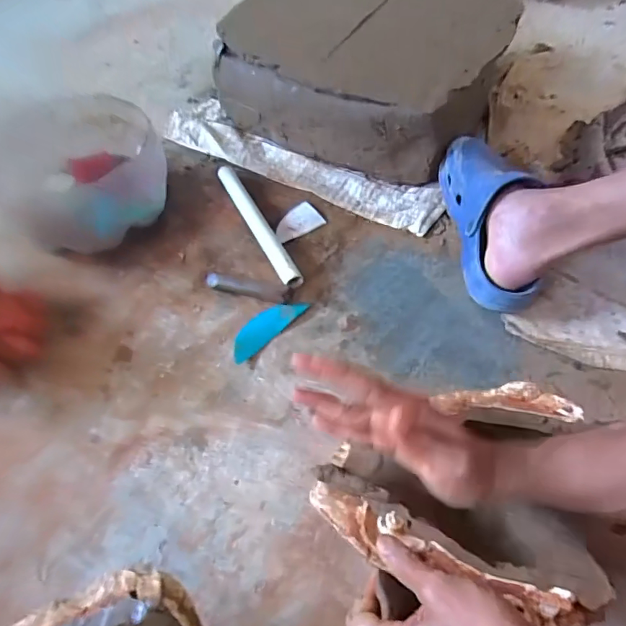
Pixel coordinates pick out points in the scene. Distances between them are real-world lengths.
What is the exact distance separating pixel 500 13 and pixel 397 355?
55.7 cm

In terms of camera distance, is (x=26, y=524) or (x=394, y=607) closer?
(x=394, y=607)

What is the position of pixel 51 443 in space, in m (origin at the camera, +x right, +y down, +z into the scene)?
(-0.289, 0.144, 0.505)

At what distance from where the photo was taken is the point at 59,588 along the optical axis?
421 mm

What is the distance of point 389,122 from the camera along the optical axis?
619mm

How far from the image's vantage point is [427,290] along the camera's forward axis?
0.600 m

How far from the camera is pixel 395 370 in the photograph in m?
0.541

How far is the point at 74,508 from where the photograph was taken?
0.467 meters

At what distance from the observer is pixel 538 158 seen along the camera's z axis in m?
0.731

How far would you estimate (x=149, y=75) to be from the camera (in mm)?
983

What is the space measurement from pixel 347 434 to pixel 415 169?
0.453 metres

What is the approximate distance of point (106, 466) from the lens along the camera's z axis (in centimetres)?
48.9

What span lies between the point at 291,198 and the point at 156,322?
0.940ft

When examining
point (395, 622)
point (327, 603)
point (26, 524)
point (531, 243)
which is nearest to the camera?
point (395, 622)

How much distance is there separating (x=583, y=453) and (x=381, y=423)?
15.0 centimetres

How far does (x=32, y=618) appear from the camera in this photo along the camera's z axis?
0.347 metres

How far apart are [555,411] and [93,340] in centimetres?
52.6

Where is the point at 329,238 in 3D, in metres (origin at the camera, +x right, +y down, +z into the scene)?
(0.024, -0.107, 0.656)

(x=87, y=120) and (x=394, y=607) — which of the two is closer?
(x=394, y=607)

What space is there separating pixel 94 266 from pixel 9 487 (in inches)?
11.85

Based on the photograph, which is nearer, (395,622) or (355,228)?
(395,622)

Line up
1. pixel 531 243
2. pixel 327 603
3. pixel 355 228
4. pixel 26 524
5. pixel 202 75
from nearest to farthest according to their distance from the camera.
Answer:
pixel 327 603 → pixel 26 524 → pixel 531 243 → pixel 355 228 → pixel 202 75

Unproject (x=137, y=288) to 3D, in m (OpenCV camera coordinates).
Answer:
(-0.239, -0.034, 0.621)
